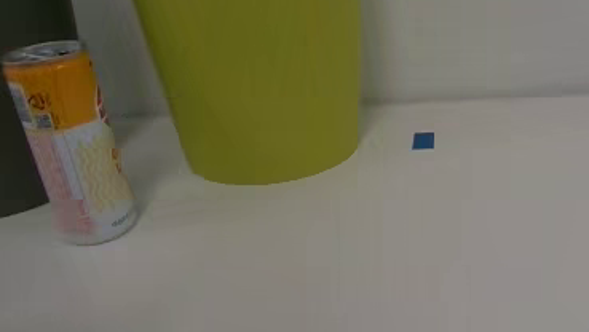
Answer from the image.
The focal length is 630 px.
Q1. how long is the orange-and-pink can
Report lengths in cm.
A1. That's around 14.0 cm.

